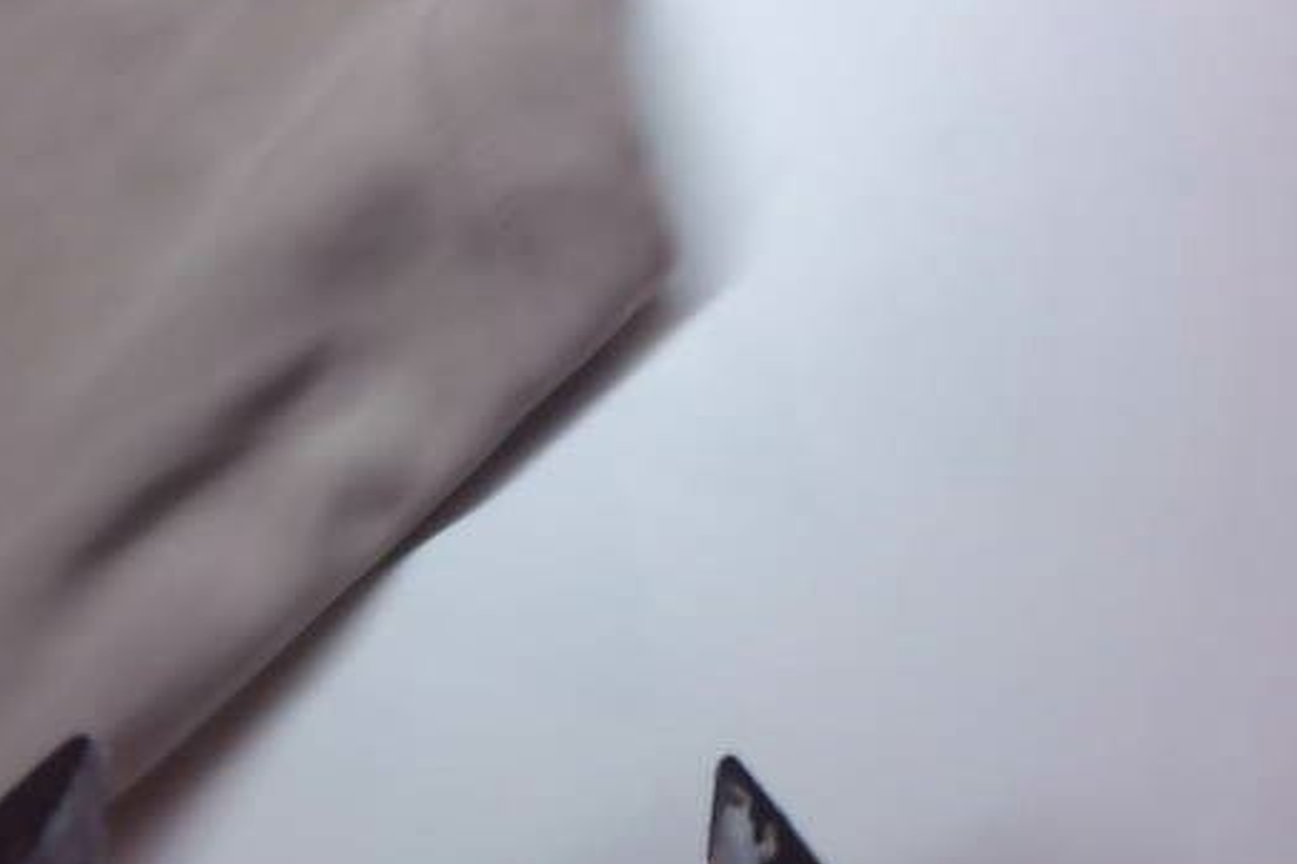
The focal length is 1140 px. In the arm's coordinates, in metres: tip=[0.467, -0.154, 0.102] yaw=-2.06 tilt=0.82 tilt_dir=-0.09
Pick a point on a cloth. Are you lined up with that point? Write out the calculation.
Cloth: at (148, 289)
Where the gripper would land, going straight down: (629, 693)
Gap right in the image ≈ -0.080 m
Gap up in the image ≈ 0.059 m
Image right, in the arm's axes = (cos(yaw), sin(yaw)) = (cos(-2.06), sin(-2.06)) = (-0.470, -0.883)
Image up, in the arm's axes = (-sin(yaw), cos(yaw)) = (0.883, -0.470)
Move = gap right × image right + gap up × image up = -0.080 × (-0.470, -0.883) + 0.059 × (0.883, -0.470) = (0.090, 0.043) m
New position = tip + move = (0.467, -0.154) + (0.090, 0.043) = (0.557, -0.111) m
Length of the move = √(0.090² + 0.043²) = 0.100 m
Lined up (within 0.02 m)? 0.100 ≥ 0.02, so no
